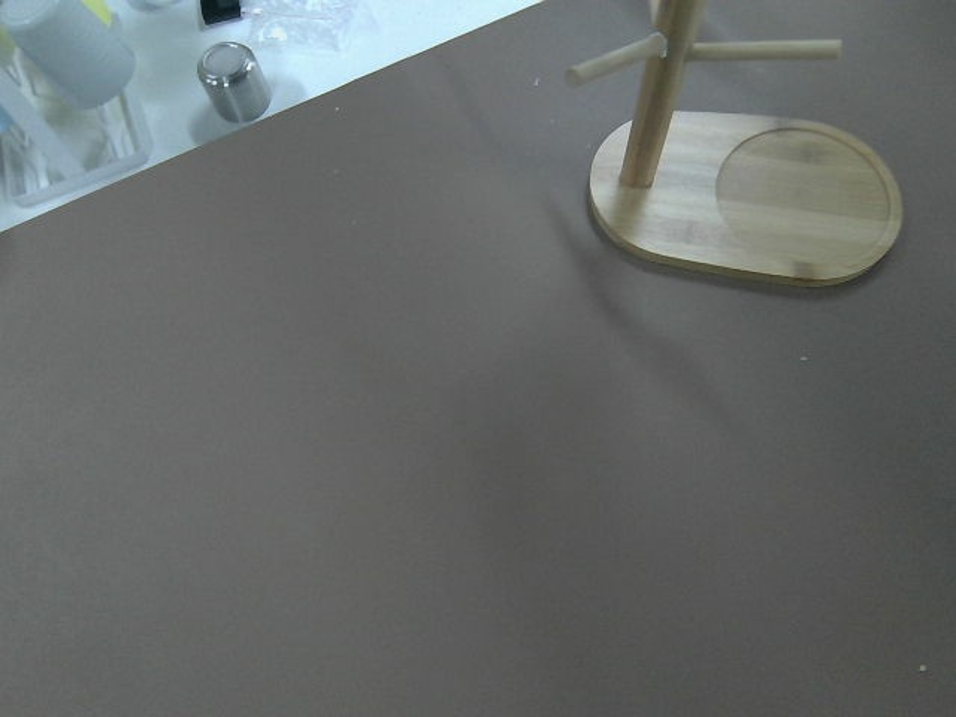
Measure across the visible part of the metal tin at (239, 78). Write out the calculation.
Real size: about 5.6 cm
Edges: (207, 95), (261, 68)
Apparent size = sqrt((261 - 207)^2 + (95 - 68)^2) = 60 px
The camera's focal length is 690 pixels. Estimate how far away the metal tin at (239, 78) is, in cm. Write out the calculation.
Depth = focal length * real size / apparent size = 690 * 5.6 / 60 = 64.4 cm
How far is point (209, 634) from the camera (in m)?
0.41
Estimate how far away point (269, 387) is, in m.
0.47
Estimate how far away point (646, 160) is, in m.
0.48
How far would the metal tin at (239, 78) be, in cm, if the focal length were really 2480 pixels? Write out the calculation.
Depth = focal length * real size / apparent size = 2480 * 5.6 / 60 = 231.5 cm
